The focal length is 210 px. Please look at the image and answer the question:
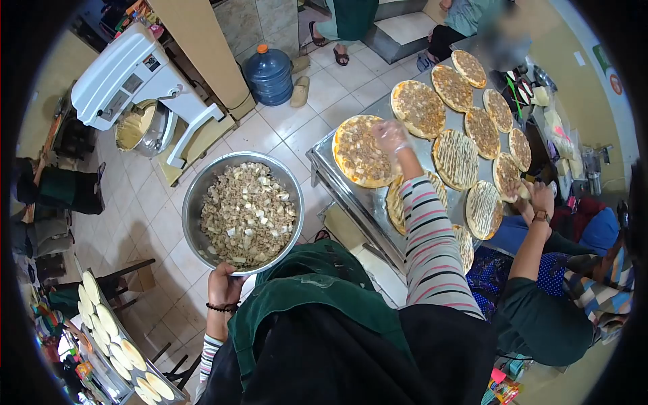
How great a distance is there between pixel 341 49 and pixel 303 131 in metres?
0.742

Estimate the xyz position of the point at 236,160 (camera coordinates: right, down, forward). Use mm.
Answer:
(-213, -117, 440)

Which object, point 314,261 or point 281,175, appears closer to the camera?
point 281,175

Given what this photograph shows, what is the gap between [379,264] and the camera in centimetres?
128.1

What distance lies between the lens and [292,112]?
1245 mm

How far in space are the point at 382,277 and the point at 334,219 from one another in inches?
20.20

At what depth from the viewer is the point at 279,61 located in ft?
2.948

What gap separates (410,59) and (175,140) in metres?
1.886

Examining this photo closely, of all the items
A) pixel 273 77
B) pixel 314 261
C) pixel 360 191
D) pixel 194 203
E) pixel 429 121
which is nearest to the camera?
pixel 194 203

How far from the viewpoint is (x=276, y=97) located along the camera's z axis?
1.190m

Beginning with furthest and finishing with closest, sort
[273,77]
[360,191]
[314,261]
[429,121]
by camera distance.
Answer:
[273,77] → [360,191] → [429,121] → [314,261]

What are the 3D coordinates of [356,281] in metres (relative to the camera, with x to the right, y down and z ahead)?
(0.064, 0.158, 0.446)

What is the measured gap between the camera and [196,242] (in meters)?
0.372

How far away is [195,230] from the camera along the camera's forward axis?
38.5 cm

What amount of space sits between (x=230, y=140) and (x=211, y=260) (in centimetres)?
109.5

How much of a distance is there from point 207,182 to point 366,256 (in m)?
1.064

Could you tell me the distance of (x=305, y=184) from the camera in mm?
1247

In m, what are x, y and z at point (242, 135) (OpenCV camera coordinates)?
(-0.566, -0.496, 1.221)

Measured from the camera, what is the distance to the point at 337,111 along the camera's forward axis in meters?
1.260

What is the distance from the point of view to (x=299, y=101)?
1212mm

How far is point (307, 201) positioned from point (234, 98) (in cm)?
75.5

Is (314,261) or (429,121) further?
(429,121)
